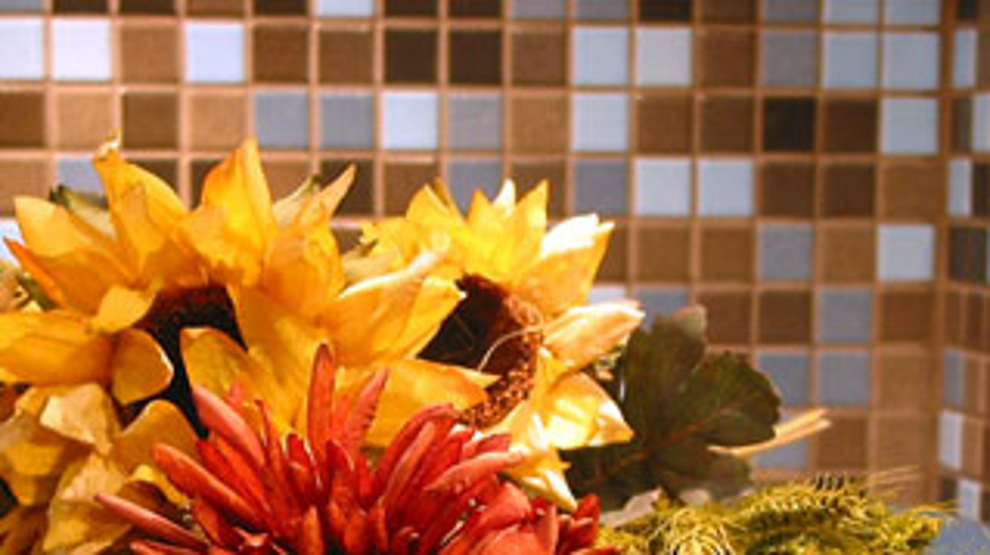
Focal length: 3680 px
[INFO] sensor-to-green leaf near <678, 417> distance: 44.5 in.
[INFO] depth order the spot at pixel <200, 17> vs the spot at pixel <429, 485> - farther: The spot at pixel <200, 17>.
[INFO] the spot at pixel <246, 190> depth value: 39.8 in.
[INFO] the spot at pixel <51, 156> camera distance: 58.4 in.
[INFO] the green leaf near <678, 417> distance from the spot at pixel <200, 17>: 16.8 in.
